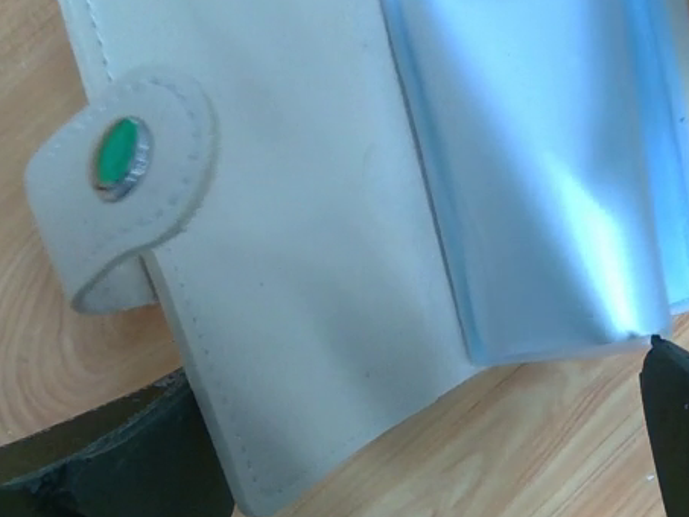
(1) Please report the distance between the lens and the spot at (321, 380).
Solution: 5.1 in
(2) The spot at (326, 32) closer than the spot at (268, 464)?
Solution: nope
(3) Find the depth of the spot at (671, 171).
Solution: 6.3 in
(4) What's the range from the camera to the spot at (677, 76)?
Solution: 6.4 in
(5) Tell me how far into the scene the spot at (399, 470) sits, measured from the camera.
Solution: 6.8 in
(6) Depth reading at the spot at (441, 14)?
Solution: 6.0 in
